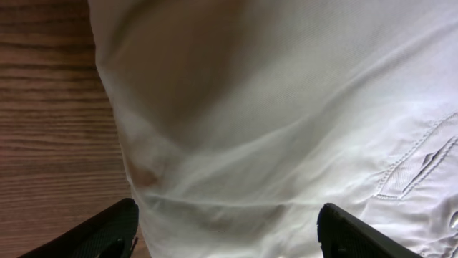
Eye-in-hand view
gripper-frame vertical shift to the fabric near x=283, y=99: 0.037 m up.
sideways offset of the fabric from fingertips: 0.026 m right.
the fabric forward separation from the gripper tips along the tool axis: 0.034 m.
